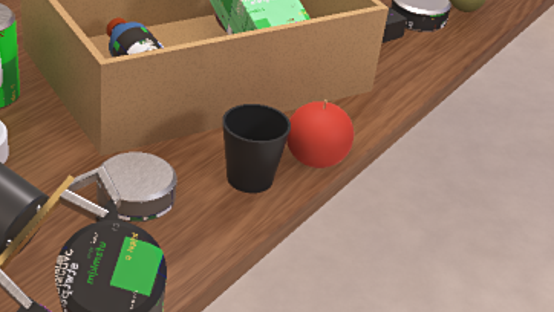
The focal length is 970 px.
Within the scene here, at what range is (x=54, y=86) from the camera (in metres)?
1.19

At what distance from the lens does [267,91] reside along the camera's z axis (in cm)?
117.4

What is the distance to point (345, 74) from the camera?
4.033ft

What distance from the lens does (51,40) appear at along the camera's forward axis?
1154mm

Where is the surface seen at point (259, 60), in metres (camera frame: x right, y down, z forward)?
(-0.021, -0.112, 1.140)

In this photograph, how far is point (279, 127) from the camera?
42.17 inches

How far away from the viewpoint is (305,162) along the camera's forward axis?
3.610 feet

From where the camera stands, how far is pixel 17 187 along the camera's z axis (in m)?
0.71

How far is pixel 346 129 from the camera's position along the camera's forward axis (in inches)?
42.83

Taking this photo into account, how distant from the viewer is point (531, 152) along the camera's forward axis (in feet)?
8.88
